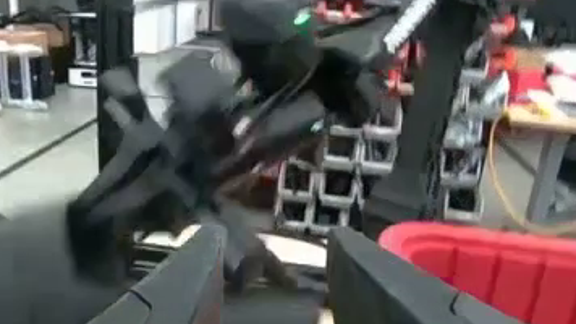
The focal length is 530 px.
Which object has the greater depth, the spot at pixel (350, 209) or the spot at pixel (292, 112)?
spot at pixel (350, 209)
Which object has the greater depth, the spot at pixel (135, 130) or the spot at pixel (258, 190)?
spot at pixel (258, 190)
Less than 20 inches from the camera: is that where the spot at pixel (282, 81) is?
yep
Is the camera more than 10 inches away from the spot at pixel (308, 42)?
yep
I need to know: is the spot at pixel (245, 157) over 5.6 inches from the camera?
yep
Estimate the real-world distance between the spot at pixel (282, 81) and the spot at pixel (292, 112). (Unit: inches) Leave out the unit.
1.0
